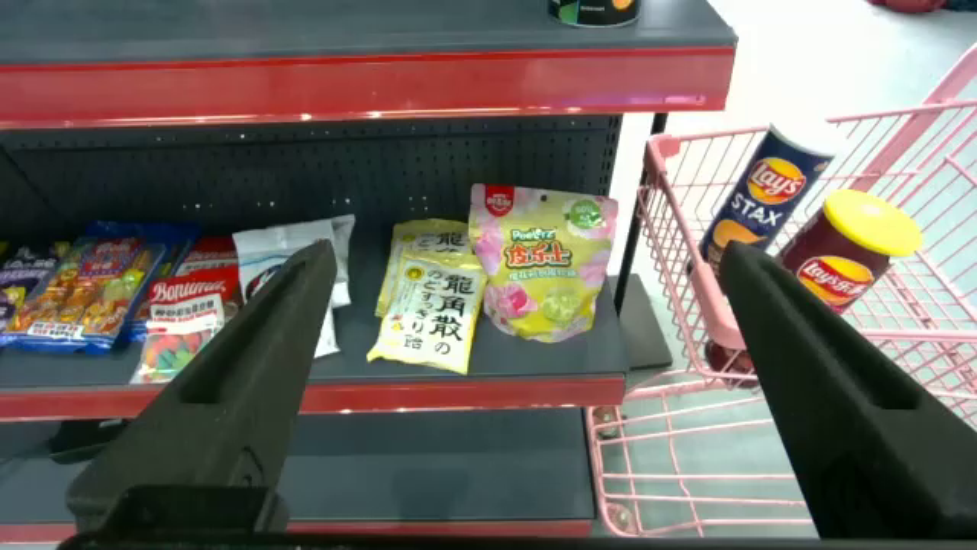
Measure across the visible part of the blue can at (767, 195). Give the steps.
Real size ≈ 6.0 cm
Endpoints: (741, 176), (791, 212)
Size in the image = √((791 − 741)² + (212 − 176)²) = 62 px
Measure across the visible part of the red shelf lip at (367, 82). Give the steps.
Real size ≈ 3.9 cm
Endpoints: (367, 56), (368, 118)
Size in the image = √((368 − 367)² + (118 − 56)²) = 62 px
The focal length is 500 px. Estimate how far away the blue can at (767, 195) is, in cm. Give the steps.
Distance = focal length × real size / size in the image = 500 × 6.0 / 62 = 48.4 cm
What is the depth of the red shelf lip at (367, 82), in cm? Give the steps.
Distance = focal length × real size / size in the image = 500 × 3.9 / 62 = 31.5 cm
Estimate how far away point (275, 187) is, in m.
0.787
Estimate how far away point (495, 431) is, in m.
1.021
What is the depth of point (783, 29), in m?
2.807
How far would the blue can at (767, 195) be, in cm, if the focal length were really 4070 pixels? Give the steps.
Distance = focal length × real size / size in the image = 4070 × 6.0 / 62 = 393.9 cm
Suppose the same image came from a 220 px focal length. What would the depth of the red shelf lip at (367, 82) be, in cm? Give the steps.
Distance = focal length × real size / size in the image = 220 × 3.9 / 62 = 13.8 cm
